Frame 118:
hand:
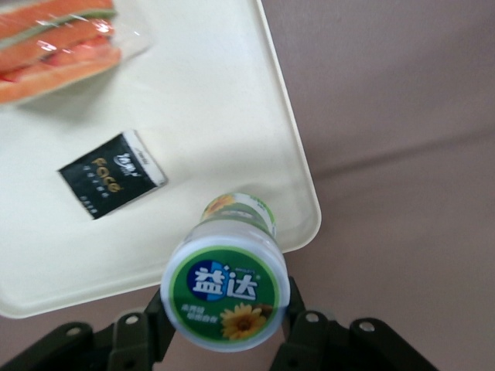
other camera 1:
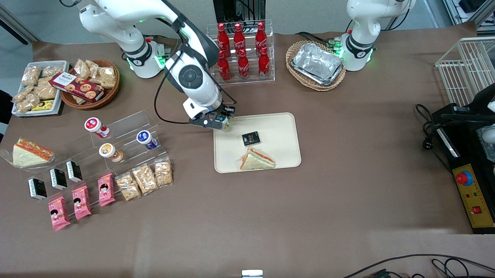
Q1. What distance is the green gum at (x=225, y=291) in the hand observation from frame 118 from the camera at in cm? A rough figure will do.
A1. Estimated at 12 centimetres.

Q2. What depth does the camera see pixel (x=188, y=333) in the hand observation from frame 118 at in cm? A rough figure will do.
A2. Around 12 centimetres.

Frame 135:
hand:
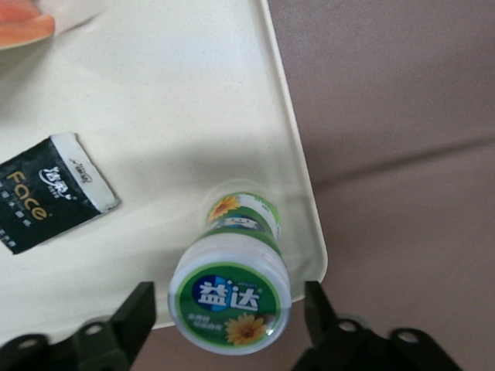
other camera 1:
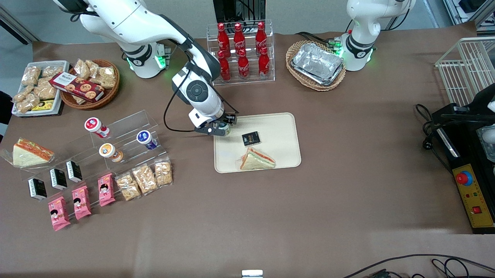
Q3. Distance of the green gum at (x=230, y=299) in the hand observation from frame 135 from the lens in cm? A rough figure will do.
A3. 13 centimetres or so.

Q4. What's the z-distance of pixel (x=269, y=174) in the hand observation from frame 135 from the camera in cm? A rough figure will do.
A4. 19 centimetres from the camera.

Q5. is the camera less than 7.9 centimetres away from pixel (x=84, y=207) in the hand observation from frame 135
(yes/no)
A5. no

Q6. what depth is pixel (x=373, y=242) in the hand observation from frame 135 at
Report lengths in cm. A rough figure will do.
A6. About 21 centimetres from the camera.

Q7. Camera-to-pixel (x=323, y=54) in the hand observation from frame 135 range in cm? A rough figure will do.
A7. 17 centimetres, roughly.

